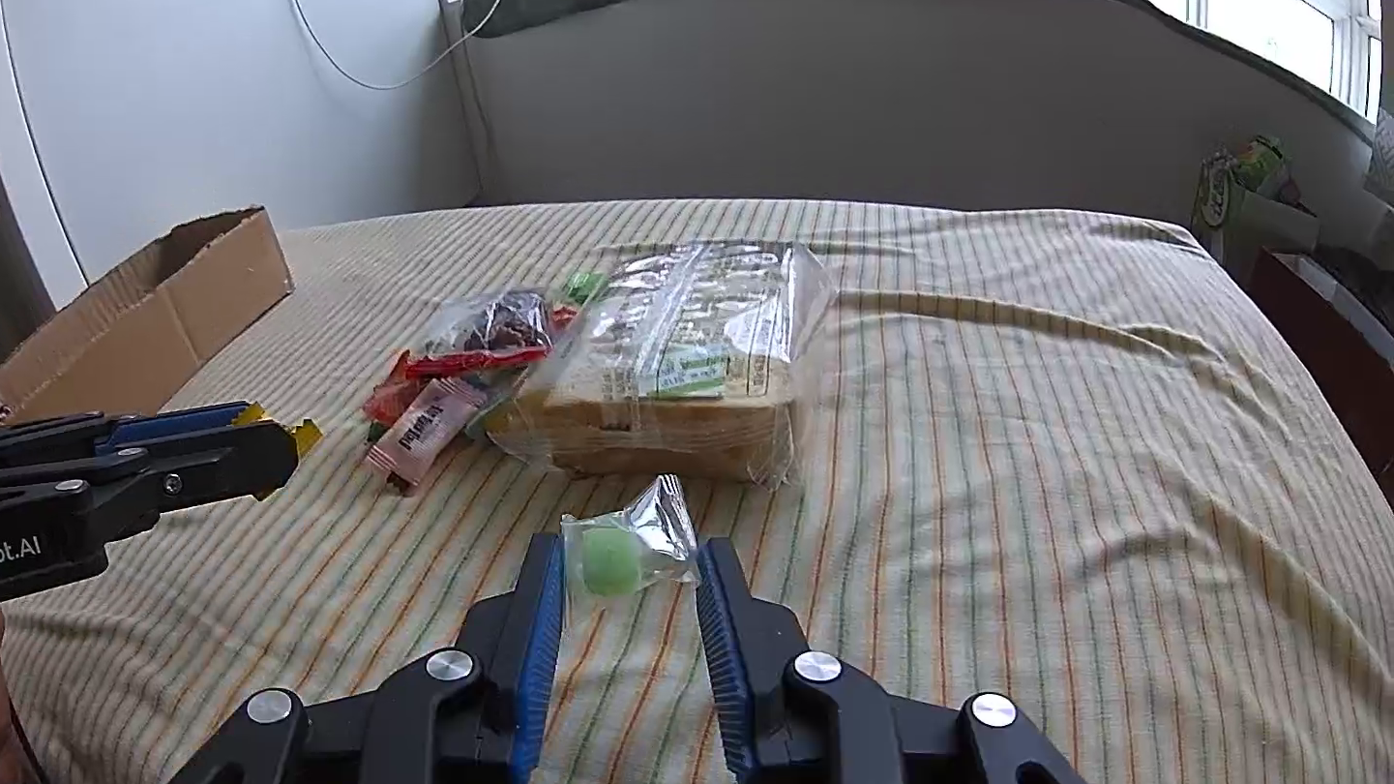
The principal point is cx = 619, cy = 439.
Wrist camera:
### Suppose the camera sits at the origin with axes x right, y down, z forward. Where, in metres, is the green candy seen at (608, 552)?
[-0.003, 0.029, 0.112]

